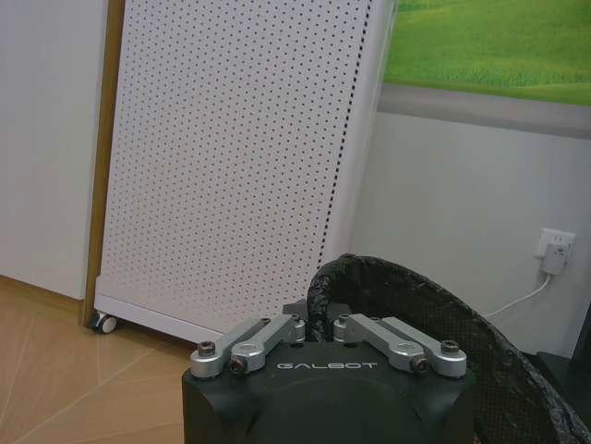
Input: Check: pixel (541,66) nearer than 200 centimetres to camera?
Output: Yes.
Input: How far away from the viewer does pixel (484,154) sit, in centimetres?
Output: About 105.9 centimetres.
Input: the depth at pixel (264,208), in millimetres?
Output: About 744 millimetres.
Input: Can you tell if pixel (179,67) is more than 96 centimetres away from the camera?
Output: No.
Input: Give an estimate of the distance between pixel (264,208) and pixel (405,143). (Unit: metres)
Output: About 0.587 metres.
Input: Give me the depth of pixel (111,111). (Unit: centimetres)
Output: About 82.7 centimetres.
